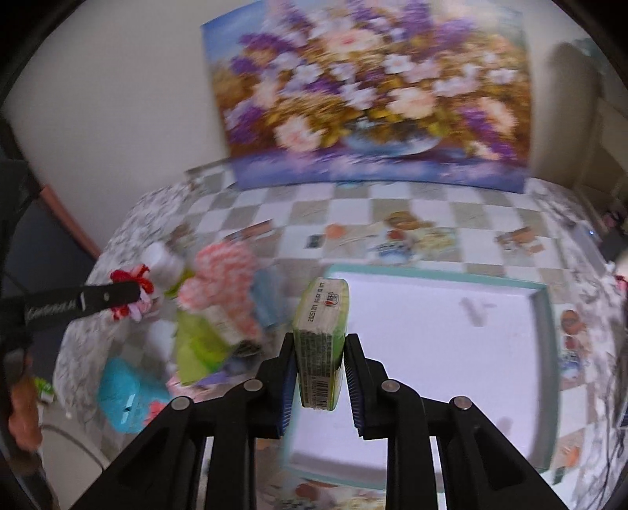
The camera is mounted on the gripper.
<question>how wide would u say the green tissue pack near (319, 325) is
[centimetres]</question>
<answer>2.0 centimetres.</answer>
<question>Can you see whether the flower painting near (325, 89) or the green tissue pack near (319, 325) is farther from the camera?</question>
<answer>The flower painting.</answer>
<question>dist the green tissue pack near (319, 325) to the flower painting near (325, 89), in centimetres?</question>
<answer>39.5 centimetres.</answer>
